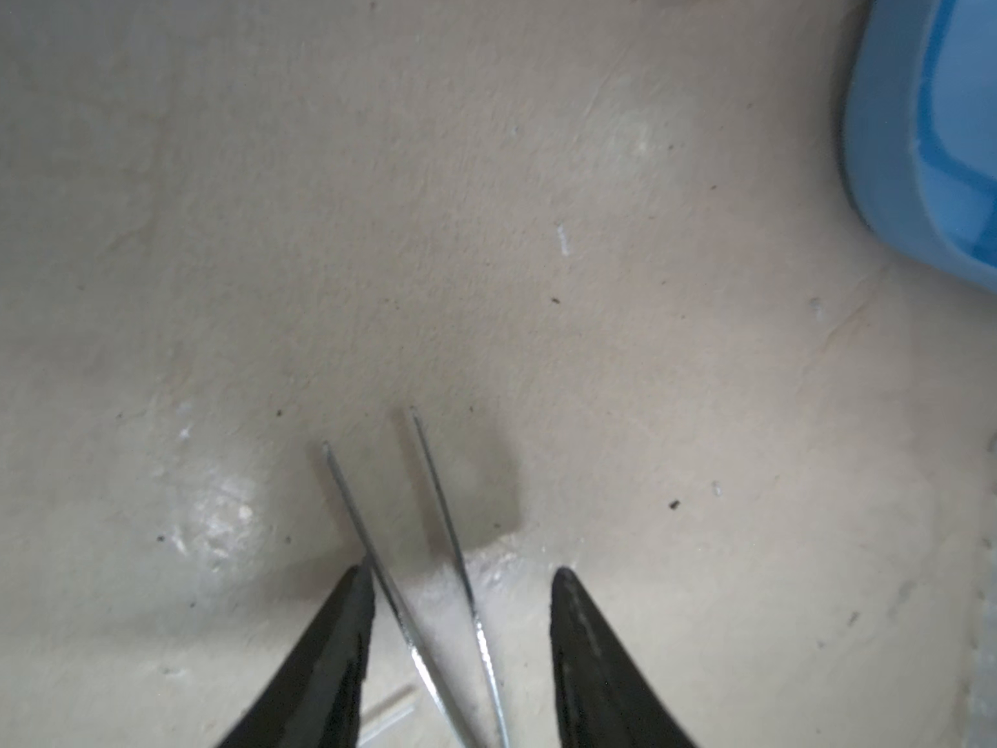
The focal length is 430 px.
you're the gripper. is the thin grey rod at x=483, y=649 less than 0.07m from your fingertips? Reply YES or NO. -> YES
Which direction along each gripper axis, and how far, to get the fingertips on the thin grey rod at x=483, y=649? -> right: 0.007m / down: 0.028m / forward: 0.006m
